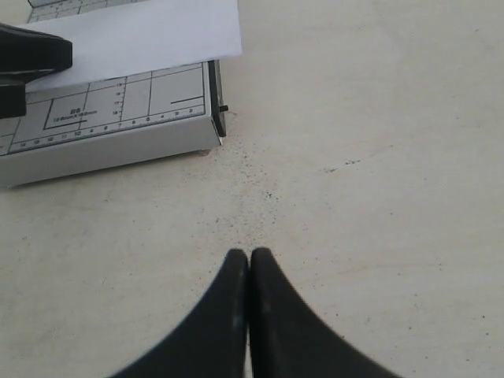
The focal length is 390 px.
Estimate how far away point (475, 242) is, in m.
0.21
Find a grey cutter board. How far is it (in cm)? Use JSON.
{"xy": [77, 129], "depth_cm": 27.1}
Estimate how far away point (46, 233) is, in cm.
27.0
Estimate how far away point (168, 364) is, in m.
0.06
